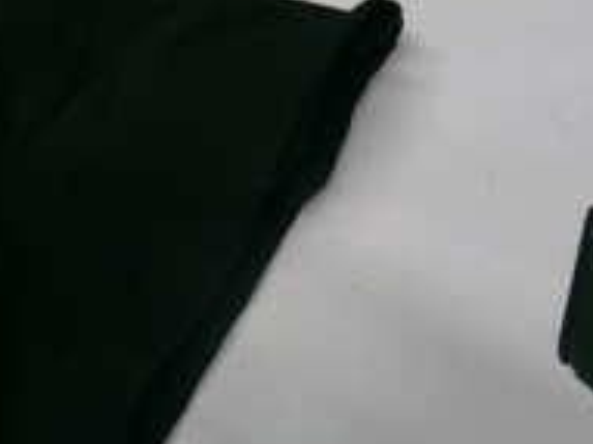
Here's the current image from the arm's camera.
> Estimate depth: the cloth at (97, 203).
I'd estimate 22.9 cm.
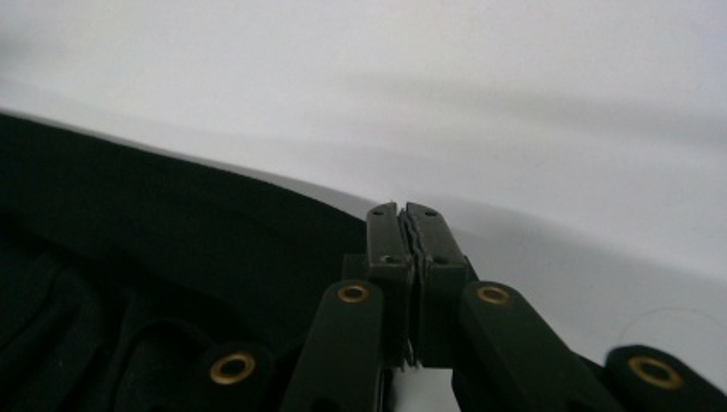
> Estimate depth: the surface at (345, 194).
I'd estimate 15.6 cm.
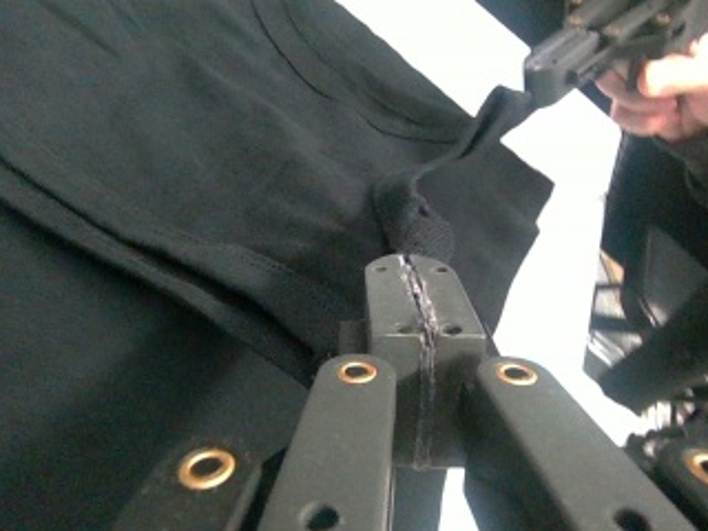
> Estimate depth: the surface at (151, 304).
I'd estimate 16.1 cm.
